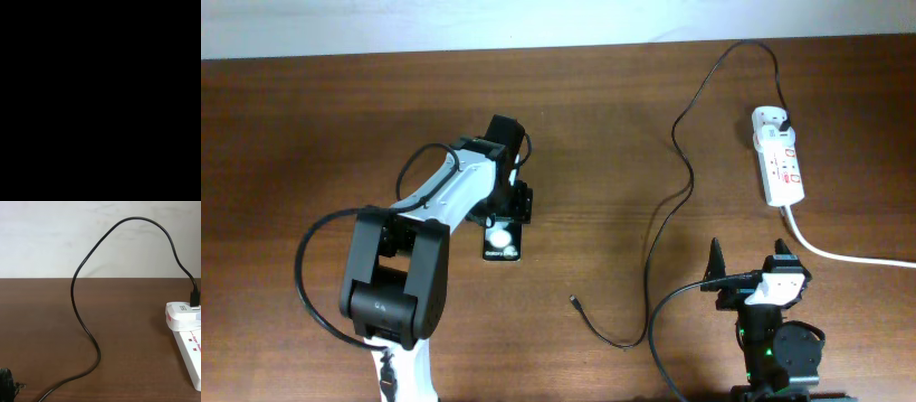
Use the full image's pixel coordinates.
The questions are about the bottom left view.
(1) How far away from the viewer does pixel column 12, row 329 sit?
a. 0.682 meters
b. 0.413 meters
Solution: b.
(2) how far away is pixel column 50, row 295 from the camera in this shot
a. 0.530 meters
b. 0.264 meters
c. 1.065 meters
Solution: a.
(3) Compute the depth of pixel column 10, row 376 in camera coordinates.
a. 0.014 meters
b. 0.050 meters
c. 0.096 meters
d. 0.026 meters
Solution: c.
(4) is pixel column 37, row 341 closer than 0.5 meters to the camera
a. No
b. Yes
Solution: b.
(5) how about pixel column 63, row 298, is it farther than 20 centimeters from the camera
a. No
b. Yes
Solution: b.
